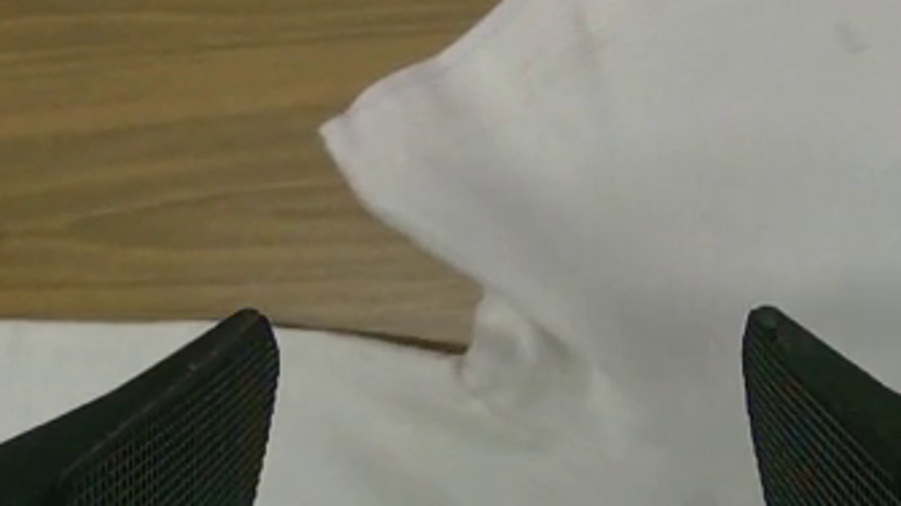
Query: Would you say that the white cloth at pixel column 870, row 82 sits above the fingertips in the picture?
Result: Yes.
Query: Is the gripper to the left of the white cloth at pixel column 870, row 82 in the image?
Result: Yes.
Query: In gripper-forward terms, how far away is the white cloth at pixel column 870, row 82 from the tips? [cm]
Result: That'd be 9.5 cm.
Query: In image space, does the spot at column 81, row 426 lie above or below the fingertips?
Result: In the shot, the spot at column 81, row 426 is below the fingertips.
